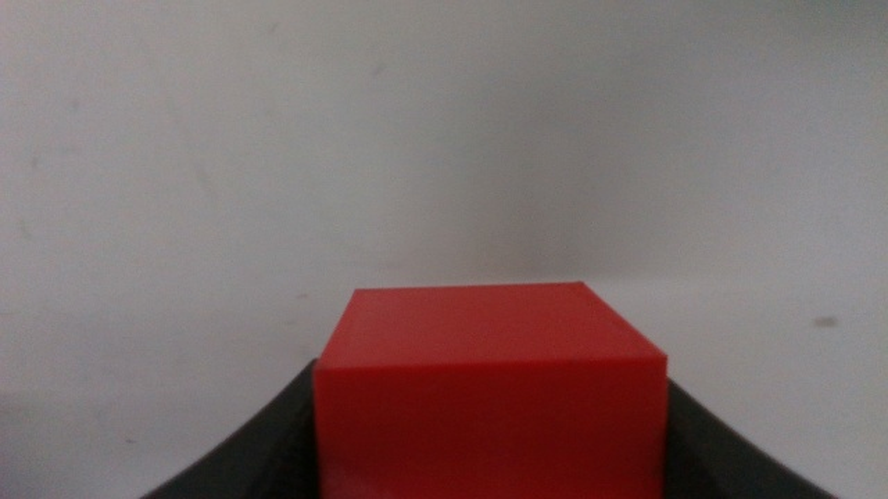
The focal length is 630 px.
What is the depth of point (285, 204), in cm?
16.5
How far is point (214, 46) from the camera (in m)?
0.16
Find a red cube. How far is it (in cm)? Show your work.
Location: (491, 383)
Opposite edges: (315, 390), (666, 390)
Span in the image = 666 - 315 = 351 px
Real span ≈ 5.4 cm
Depth = focal length * real span / span in the image = 630 * 5.4 / 351 = 9.7 cm
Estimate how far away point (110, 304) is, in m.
0.16
